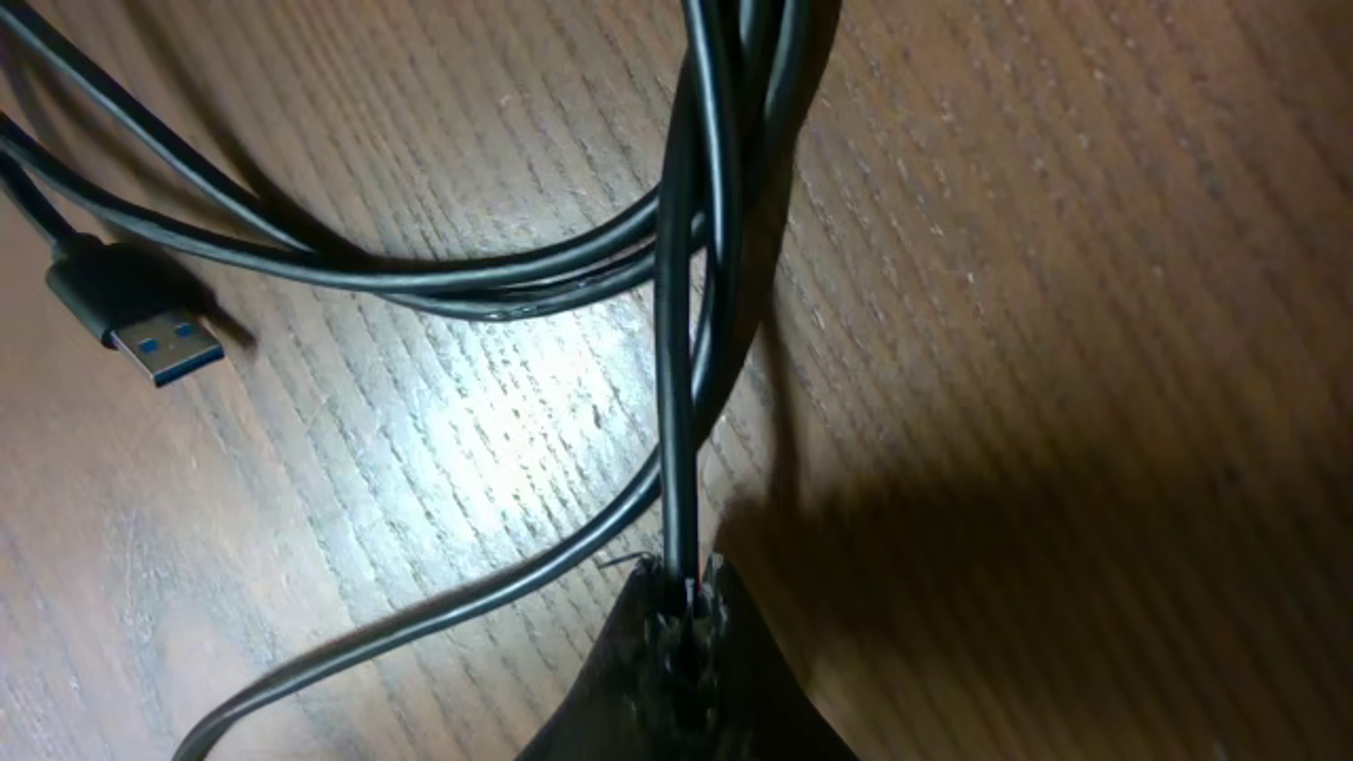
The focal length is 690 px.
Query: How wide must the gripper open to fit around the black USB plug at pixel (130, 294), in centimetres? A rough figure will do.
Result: 2 centimetres
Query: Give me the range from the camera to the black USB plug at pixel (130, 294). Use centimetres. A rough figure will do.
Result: 12 centimetres
